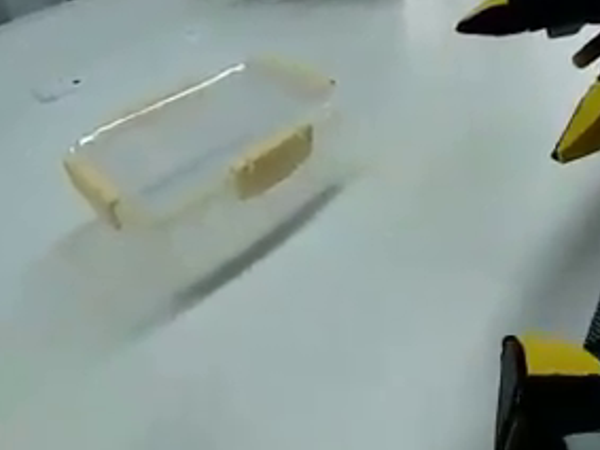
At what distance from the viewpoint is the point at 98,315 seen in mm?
241

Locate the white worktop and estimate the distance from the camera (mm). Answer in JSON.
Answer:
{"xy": [420, 285], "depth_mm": 257}

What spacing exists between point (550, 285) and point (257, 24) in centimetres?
55.7

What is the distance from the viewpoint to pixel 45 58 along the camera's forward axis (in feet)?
1.91

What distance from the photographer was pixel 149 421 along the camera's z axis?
196 mm

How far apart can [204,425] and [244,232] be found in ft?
0.44

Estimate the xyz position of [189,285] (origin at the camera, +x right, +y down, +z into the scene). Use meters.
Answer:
(-0.064, 0.037, 0.262)

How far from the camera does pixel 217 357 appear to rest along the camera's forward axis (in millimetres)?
225

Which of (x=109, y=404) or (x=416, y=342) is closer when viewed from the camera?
(x=109, y=404)

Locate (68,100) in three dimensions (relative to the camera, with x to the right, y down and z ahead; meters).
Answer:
(-0.269, -0.137, 0.459)

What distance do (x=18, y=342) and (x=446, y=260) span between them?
26.0 centimetres

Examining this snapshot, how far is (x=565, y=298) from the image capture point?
23.8 cm

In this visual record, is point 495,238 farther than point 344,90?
No

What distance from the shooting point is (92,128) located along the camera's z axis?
407 mm

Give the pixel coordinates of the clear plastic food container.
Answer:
(200, 147)

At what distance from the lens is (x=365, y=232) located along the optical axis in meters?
0.29

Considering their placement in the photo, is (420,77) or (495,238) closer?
(495,238)

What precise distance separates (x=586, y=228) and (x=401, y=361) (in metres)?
0.17

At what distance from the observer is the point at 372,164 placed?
0.35m
